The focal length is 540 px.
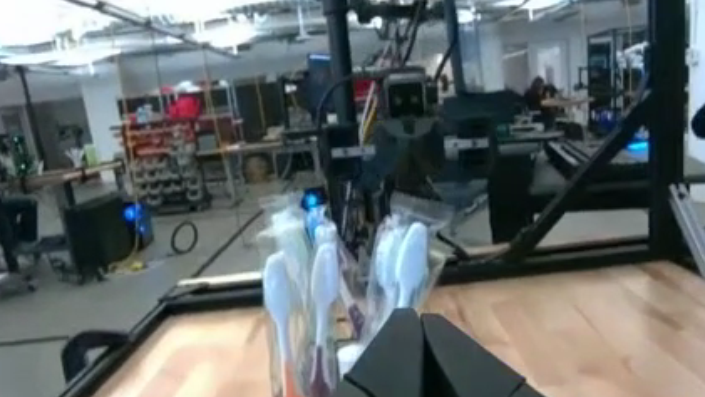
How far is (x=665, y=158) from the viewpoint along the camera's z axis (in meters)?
0.727

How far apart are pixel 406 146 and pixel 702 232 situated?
41.2 cm

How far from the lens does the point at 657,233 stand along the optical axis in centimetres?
73.5

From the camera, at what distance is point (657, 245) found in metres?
0.735

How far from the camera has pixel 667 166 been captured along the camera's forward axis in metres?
0.729

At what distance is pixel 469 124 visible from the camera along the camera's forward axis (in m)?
0.629

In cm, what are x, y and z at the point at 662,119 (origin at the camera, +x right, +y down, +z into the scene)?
(41.2, -10.4, 71.5)

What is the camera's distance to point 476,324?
1.991 ft

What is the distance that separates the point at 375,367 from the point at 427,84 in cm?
60.1

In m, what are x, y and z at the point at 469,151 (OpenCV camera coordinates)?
(0.135, -0.053, 0.626)

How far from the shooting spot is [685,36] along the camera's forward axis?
0.680 meters

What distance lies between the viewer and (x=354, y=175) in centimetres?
64.1

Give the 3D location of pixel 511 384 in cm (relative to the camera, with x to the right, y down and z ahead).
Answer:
(2.2, 2.5, 7.2)

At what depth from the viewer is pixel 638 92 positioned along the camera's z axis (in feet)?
2.351
